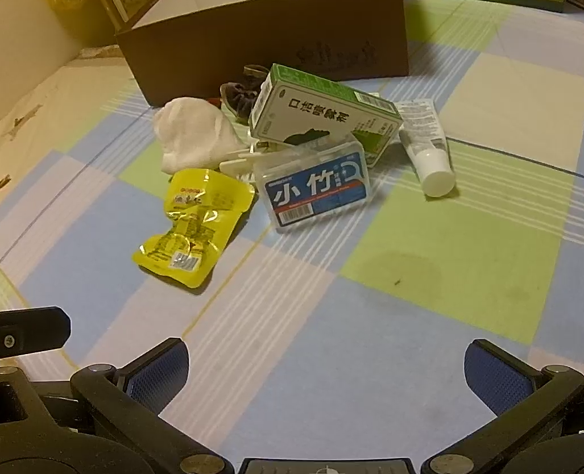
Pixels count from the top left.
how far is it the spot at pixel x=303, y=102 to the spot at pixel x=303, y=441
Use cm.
Roughly 22.1 centimeters.
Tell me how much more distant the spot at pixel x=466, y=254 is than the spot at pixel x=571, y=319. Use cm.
4.8 centimeters more distance.
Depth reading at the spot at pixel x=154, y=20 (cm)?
Somewhere near 48.5 centimeters.
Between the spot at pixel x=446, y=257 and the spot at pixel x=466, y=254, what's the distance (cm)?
That's roughly 1.4 centimeters.
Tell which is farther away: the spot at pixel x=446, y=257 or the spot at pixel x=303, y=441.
The spot at pixel x=446, y=257 is the more distant one.
